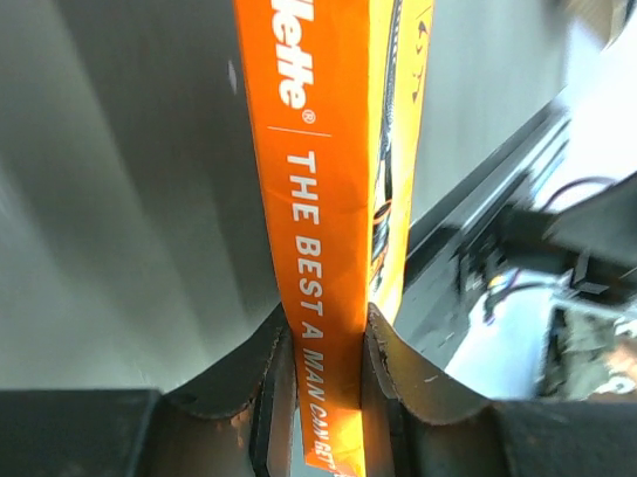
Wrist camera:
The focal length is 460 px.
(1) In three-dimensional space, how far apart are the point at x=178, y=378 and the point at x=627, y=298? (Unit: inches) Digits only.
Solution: 13.5
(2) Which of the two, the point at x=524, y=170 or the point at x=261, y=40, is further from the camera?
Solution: point at x=524, y=170
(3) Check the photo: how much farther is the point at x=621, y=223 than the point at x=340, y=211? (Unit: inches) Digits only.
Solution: 5.6
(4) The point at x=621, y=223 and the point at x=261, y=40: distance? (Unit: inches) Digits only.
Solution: 9.2
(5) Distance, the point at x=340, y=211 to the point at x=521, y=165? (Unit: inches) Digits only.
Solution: 17.3
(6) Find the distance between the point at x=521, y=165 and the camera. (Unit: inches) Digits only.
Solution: 18.6
